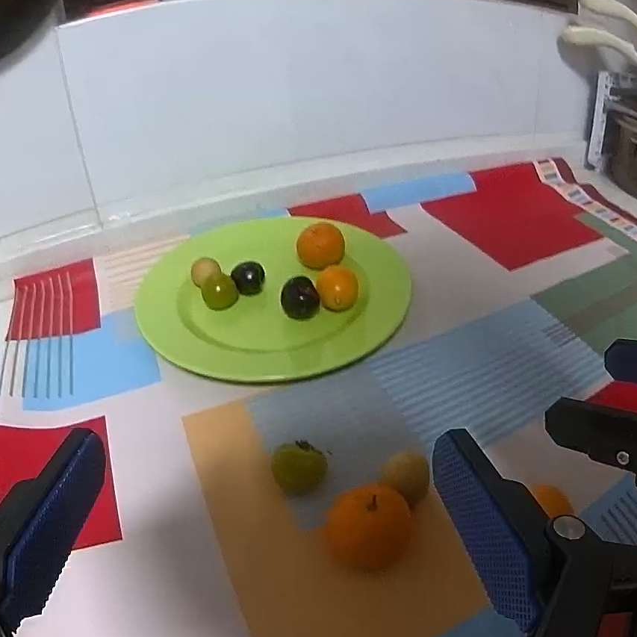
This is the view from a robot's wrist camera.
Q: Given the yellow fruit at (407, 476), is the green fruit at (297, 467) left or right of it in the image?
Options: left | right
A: left
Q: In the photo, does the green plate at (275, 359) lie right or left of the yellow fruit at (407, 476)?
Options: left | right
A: left
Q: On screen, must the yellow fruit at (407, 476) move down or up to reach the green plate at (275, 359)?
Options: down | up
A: up
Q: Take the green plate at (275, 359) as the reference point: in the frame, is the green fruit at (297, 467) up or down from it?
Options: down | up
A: down
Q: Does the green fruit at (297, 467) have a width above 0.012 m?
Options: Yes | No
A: Yes
